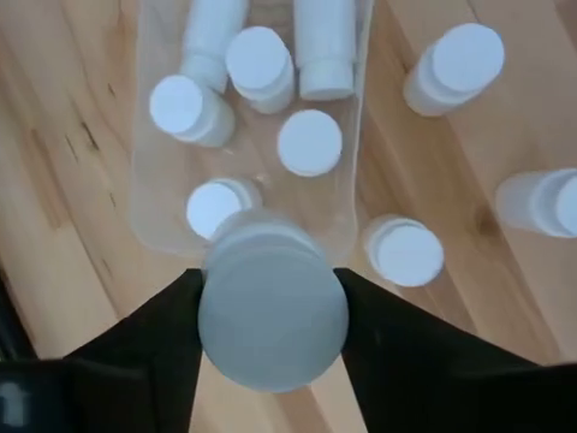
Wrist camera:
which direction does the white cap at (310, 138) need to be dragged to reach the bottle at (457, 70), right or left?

right

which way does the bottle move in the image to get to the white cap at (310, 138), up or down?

down

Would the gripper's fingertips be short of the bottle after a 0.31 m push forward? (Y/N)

N.

